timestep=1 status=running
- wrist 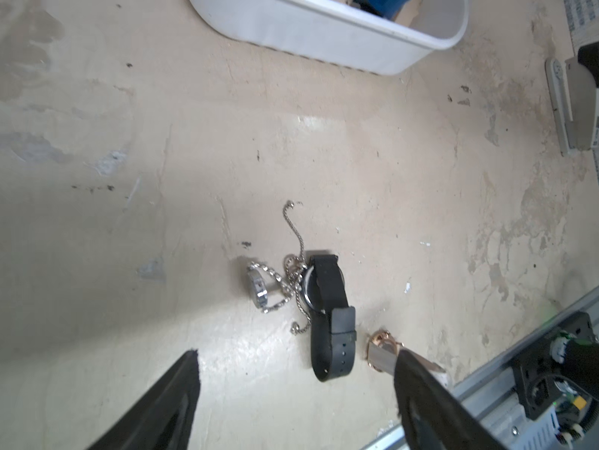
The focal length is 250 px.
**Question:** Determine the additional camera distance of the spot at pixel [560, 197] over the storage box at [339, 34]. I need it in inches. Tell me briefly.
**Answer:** 9 inches behind.

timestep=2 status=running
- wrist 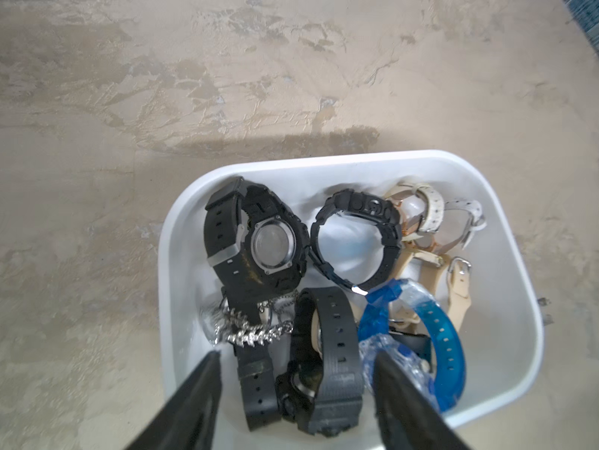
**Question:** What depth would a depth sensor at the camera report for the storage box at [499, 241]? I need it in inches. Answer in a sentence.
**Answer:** I'd estimate 8 inches.

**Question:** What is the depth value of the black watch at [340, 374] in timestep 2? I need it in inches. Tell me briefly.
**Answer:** 5 inches or so.

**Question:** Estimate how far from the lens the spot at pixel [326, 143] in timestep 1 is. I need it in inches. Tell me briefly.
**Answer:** Close to 9 inches.

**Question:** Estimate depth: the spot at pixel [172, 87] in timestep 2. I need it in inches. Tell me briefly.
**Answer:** Depth: 9 inches.

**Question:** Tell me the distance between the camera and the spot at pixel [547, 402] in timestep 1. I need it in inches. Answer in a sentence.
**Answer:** It's roughly 12 inches from the lens.

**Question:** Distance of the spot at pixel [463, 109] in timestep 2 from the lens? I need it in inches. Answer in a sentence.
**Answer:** The depth is 12 inches.

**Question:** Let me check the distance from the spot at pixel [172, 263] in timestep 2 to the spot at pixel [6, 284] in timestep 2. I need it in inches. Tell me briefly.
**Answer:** Roughly 5 inches.

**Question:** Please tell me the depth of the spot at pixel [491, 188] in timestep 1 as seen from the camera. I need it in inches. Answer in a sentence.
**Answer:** It's about 13 inches away.

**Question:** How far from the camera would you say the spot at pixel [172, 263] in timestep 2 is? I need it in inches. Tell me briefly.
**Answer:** Estimated at 5 inches.

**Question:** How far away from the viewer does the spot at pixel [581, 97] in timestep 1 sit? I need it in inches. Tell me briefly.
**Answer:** 15 inches, roughly.

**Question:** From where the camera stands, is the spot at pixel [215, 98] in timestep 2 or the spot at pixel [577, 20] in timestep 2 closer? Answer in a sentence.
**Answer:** That's the spot at pixel [215, 98] in timestep 2.

